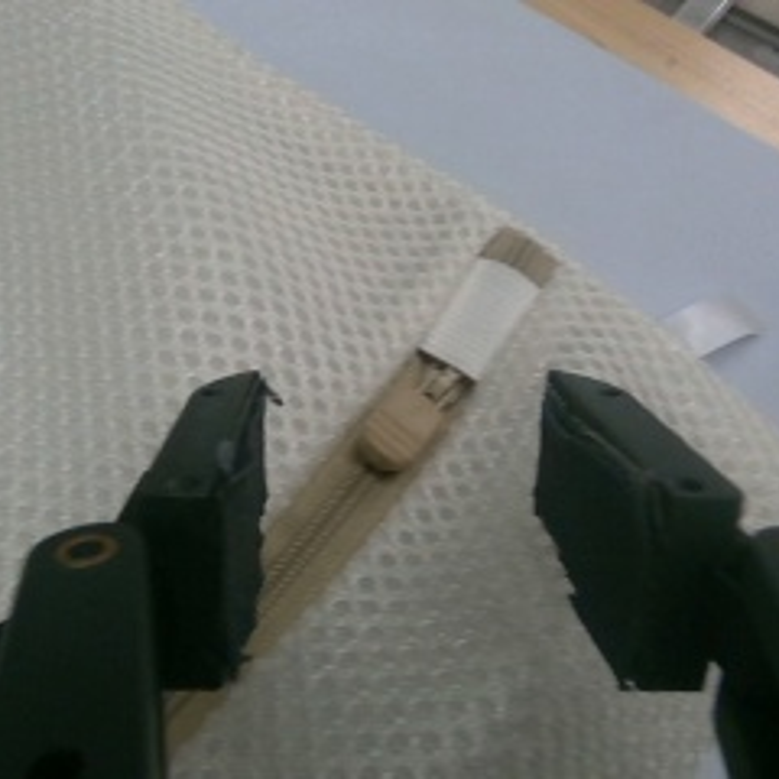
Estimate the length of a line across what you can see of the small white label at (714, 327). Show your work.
Physical span ≈ 1.2 cm
Opposite edges: (701, 299), (724, 349)
Span in the image = sqrt((724 - 701)^2 + (349 - 299)^2) = 55 px
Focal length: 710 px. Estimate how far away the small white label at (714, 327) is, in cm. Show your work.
Distance from the camera = focal length * physical span / span in the image = 710 * 1.2 / 55 = 15.5 cm
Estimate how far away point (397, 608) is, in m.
0.09
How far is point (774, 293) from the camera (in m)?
0.15
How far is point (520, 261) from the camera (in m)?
0.14
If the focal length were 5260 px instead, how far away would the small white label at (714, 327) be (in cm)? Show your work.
Distance from the camera = focal length * physical span / span in the image = 5260 * 1.2 / 55 = 114.8 cm
